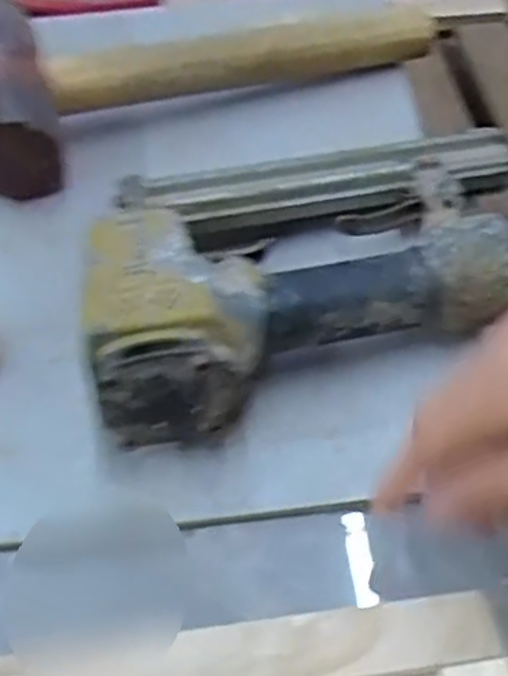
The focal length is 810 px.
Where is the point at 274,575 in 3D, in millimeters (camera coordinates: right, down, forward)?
(8, 100, 332)

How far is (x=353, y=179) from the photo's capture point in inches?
16.99

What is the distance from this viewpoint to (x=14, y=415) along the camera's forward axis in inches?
15.23

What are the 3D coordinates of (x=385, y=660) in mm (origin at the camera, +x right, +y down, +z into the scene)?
(49, 120, 286)

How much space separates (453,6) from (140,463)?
0.402m

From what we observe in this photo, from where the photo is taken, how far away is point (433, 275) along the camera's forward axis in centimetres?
35.6

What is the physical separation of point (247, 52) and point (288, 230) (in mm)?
128

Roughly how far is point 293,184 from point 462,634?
0.801 ft

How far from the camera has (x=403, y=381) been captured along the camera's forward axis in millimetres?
374

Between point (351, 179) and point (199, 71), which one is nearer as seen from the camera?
point (351, 179)

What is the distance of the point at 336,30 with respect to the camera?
0.496 metres

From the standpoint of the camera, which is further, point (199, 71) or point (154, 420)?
point (199, 71)

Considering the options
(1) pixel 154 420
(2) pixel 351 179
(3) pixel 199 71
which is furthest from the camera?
(3) pixel 199 71

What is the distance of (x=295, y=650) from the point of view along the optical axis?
0.952 feet

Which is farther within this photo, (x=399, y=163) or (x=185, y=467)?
(x=399, y=163)

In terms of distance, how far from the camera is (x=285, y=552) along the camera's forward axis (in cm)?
33.8

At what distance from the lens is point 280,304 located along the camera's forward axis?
35.3 cm

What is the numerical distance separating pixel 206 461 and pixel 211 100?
0.801 feet

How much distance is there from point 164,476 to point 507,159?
24.7 cm

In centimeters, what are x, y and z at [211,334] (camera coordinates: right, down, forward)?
(-1.7, -0.1, 33.2)

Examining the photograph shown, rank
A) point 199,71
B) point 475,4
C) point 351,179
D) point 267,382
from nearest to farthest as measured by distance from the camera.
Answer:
point 267,382 → point 351,179 → point 199,71 → point 475,4

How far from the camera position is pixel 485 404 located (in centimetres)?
25.6

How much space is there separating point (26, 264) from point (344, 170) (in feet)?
0.577
